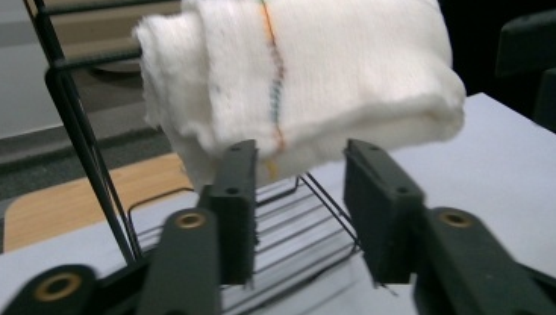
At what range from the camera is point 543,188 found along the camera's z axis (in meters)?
0.476

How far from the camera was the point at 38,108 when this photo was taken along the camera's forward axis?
3.883ft

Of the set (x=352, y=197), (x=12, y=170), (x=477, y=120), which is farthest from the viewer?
(x=12, y=170)

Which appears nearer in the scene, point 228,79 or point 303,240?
point 228,79

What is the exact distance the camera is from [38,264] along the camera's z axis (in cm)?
31.3

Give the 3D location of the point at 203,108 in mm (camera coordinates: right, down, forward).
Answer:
(-29, -19, 127)

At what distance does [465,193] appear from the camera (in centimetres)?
45.4

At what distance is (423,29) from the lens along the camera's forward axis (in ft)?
0.468

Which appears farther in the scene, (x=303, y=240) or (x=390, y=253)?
(x=303, y=240)

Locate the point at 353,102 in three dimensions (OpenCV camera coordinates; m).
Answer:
(0.030, -0.022, 0.133)

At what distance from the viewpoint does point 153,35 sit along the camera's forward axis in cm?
11.5

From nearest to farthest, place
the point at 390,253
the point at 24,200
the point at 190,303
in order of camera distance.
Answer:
the point at 190,303, the point at 390,253, the point at 24,200

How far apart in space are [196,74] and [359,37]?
6.7cm

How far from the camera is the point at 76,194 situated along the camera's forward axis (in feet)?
1.319

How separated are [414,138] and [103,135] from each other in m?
1.455

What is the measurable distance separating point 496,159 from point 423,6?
0.465 meters

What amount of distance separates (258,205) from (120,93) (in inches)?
57.76

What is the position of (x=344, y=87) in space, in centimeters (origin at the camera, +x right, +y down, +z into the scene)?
(2.7, -2.8, 13.2)

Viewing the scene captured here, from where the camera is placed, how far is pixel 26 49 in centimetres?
104.8

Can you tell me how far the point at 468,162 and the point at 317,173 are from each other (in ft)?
0.784

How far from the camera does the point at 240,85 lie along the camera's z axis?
0.122 m

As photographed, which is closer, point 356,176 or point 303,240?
point 356,176

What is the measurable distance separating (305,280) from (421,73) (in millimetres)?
256
